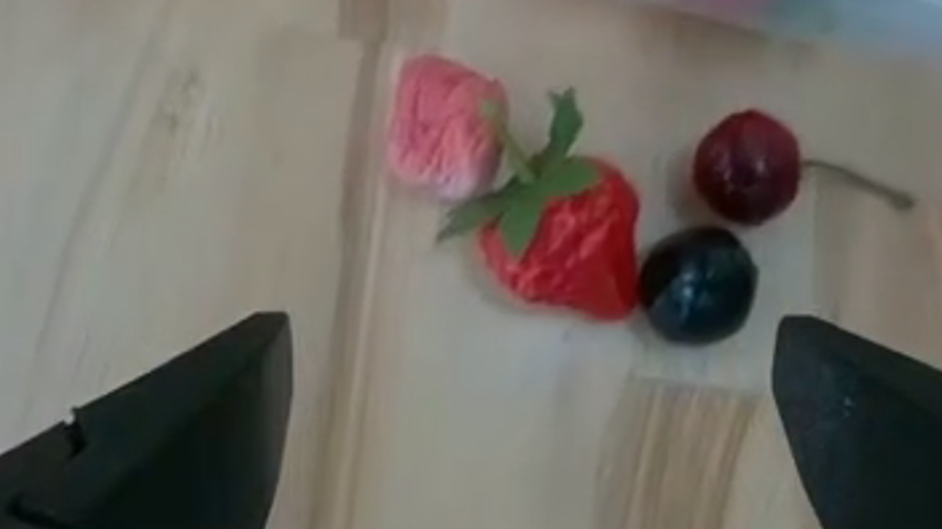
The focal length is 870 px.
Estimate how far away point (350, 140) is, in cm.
18.9
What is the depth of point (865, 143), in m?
0.20
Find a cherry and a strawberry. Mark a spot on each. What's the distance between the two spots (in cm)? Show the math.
Cherry: at (699, 275), depth ~ 16.8 cm
Strawberry: at (554, 221), depth ~ 16.2 cm
Gap in the image plane ~ 3.1 cm
Depth gap = 16.8 - 16.2 = 0.6 cm
Total distance = sqrt(gap in the image plane**2 + depth gap**2) = sqrt(3.1**2 + 0.6**2) = 3.2 cm
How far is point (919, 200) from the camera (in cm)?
19.5
